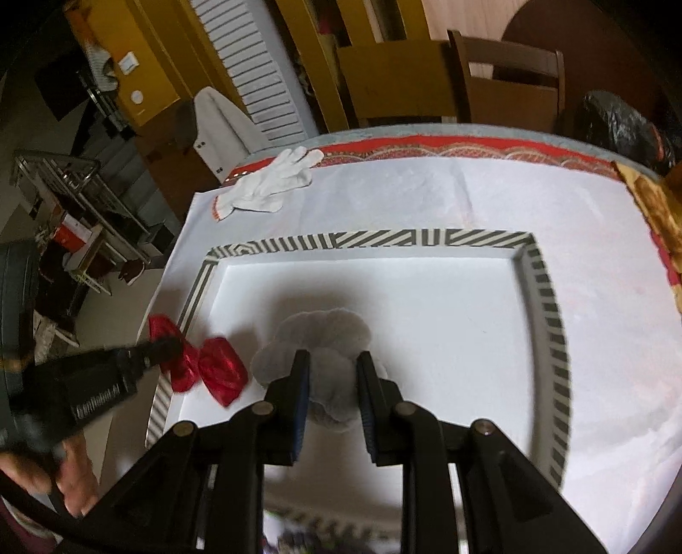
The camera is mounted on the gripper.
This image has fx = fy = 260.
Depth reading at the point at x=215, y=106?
approx. 62.6 cm

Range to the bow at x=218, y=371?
approx. 19.6 cm

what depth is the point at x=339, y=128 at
approx. 83.1 cm

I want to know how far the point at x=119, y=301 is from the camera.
approx. 174.7 cm

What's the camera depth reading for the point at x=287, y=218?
approx. 31.7 cm

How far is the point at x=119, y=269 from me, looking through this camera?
approx. 203.9 cm

